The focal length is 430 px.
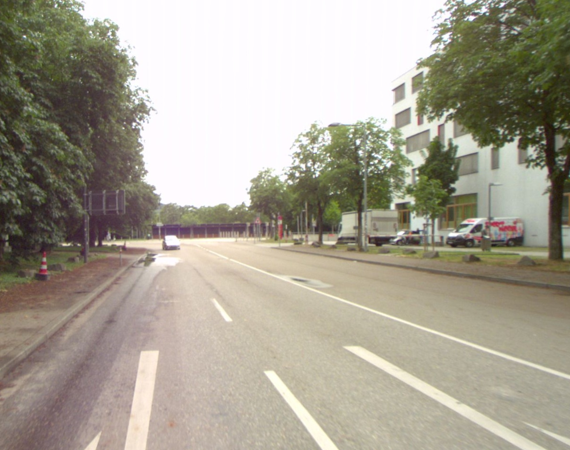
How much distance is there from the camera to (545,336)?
846 centimetres

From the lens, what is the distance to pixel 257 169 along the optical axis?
65.6 meters

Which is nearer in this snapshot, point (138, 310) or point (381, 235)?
point (138, 310)

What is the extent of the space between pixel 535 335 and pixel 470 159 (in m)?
42.8

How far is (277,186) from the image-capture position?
184ft

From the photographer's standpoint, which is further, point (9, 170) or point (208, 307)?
point (208, 307)

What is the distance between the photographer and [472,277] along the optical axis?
16773 millimetres

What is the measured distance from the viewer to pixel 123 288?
43.5 feet

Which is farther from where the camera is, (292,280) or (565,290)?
(292,280)

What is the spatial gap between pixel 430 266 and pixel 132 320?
50.3ft

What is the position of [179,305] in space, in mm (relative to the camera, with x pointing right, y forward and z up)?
(-2743, 10657, -2052)

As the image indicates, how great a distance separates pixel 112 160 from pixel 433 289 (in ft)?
59.6

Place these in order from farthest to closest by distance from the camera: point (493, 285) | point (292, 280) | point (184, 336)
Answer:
point (292, 280) → point (493, 285) → point (184, 336)

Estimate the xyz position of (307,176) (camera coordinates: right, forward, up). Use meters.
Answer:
(1.41, 39.82, 4.19)

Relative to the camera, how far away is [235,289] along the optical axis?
46.2 feet

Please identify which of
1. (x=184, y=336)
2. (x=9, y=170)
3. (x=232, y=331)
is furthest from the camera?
(x=9, y=170)

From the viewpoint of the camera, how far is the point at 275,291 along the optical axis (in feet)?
44.5

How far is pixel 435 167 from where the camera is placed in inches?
1779

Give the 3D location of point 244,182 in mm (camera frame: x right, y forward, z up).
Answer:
(-6252, 60836, 5848)

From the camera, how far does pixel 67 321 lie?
7377mm

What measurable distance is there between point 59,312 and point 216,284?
7.42 meters

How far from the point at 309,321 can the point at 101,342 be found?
4.25 m

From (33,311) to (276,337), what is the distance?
513 cm
